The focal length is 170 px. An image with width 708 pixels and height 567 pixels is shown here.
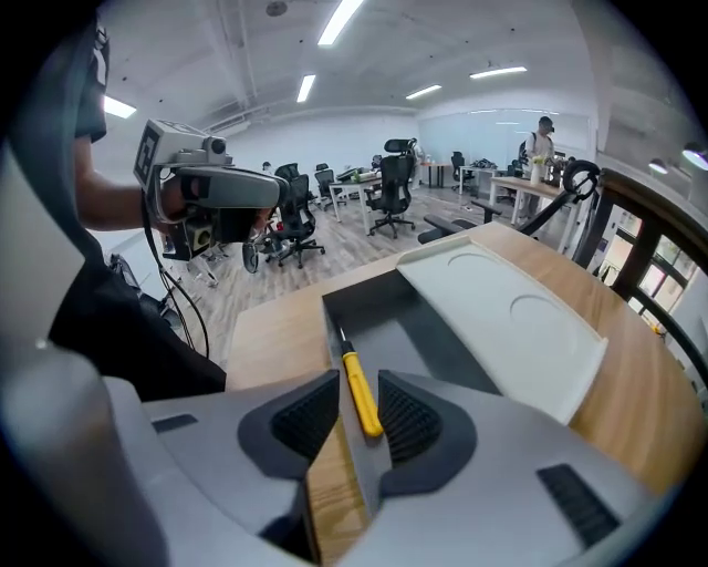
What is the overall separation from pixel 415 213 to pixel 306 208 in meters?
2.036

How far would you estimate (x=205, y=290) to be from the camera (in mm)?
2109

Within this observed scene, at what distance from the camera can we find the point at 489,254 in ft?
0.680

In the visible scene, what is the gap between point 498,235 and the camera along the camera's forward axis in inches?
15.26

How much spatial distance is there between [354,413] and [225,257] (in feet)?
13.589

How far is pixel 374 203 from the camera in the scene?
2.081 m

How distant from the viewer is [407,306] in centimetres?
25.0

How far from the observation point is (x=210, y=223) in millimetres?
153

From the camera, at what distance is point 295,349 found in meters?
0.237

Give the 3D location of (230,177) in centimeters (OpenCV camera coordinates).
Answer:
(-10.1, -8.7, 10.1)

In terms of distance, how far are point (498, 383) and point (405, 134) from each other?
6.589 m

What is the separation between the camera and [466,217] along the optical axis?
8.168ft

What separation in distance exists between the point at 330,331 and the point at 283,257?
225.8 cm

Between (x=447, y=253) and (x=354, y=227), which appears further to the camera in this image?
(x=354, y=227)

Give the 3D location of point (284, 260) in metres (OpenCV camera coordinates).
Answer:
(-1.023, -0.360, 2.271)

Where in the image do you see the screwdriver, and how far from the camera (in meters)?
[360, 393], 0.151 meters

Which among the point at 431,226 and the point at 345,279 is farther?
the point at 431,226

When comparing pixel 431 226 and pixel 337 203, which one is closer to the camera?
pixel 431 226
